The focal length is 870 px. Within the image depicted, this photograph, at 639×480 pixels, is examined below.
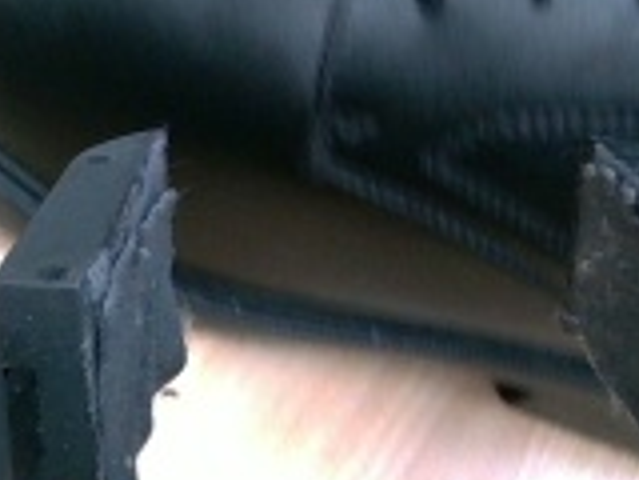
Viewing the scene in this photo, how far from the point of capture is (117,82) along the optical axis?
0.15 meters

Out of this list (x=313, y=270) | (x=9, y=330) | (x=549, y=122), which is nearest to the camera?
(x=9, y=330)

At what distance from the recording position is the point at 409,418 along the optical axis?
0.653 ft

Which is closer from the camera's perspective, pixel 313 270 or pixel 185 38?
pixel 185 38

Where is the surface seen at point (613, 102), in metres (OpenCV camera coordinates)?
(0.045, -0.021, 0.135)

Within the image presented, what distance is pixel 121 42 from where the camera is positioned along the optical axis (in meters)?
0.15

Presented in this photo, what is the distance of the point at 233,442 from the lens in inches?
7.20

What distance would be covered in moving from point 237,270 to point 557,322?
0.210 feet

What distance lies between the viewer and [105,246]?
0.08 metres

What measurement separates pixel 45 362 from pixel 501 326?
119 mm

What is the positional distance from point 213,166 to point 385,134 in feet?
0.11

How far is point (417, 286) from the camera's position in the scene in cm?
17.0

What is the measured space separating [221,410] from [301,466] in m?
0.02

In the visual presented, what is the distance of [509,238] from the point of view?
15.1 centimetres

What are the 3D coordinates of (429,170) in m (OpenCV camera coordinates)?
(0.019, -0.012, 0.151)

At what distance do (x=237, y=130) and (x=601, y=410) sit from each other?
111mm

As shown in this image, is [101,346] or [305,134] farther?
[305,134]

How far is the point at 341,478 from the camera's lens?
189mm

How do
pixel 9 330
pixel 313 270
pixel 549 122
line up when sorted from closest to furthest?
pixel 9 330
pixel 549 122
pixel 313 270

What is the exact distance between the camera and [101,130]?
6.33 inches

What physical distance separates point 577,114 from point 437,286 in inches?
1.84

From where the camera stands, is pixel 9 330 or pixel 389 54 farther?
pixel 389 54

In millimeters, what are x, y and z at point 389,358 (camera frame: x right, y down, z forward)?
(16, 27, 202)
